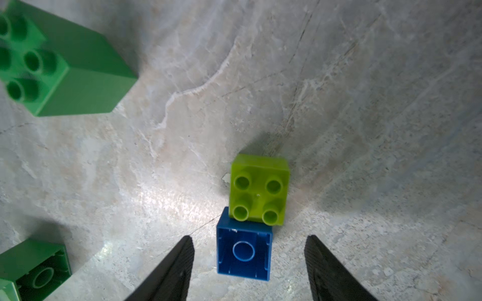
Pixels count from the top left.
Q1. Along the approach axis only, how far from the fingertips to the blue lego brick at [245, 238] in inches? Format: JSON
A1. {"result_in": 0.2}

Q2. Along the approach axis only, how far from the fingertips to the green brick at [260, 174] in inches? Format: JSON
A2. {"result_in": 0.5}

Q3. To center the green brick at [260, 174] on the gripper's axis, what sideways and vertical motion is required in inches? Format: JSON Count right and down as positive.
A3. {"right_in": 0.3, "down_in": -1.4}

